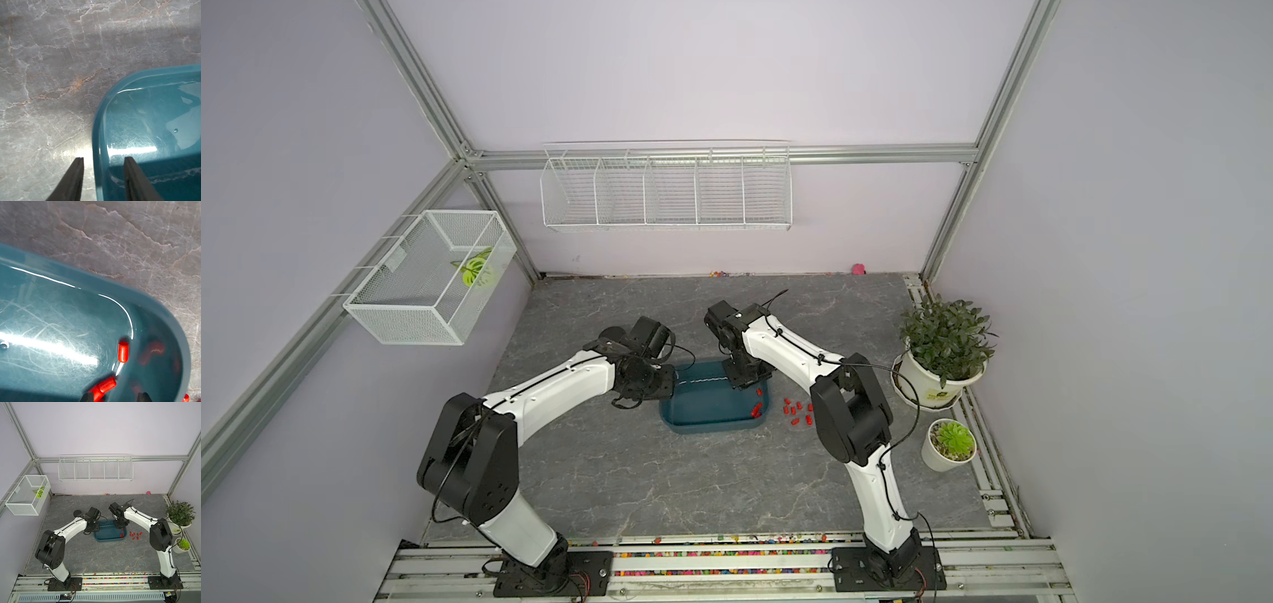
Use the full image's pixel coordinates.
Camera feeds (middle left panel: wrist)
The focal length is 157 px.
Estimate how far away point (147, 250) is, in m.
0.127
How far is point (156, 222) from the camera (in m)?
0.122
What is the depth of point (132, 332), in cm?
14.5
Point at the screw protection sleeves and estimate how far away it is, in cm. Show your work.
Pixel: (123, 351)
Opposite edges: (123, 341), (123, 362)
Span in the image = 362 - 341 = 21 px
Physical span ≈ 1.9 cm
Depth = focal length × physical span / span in the image = 157 × 1.9 / 21 = 14.2 cm
